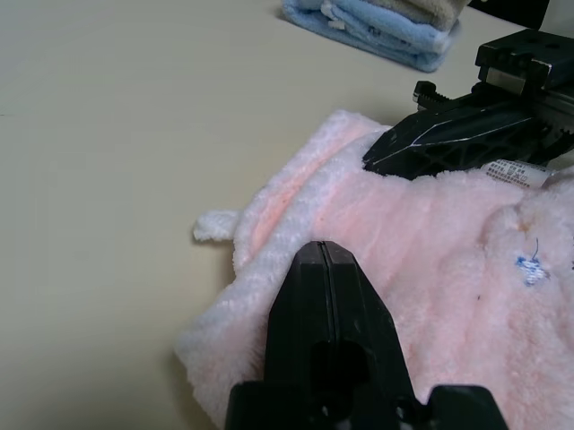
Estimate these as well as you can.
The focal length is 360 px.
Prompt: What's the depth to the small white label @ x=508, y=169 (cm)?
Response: ~16.8 cm

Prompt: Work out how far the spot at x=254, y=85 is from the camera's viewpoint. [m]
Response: ~0.259 m

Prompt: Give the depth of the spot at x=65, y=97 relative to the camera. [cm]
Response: ~20.7 cm

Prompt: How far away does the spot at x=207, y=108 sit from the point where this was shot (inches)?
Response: ~8.9 in

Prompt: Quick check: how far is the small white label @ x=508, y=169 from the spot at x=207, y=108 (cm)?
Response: ~17.4 cm

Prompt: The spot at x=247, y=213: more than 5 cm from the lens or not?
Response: yes

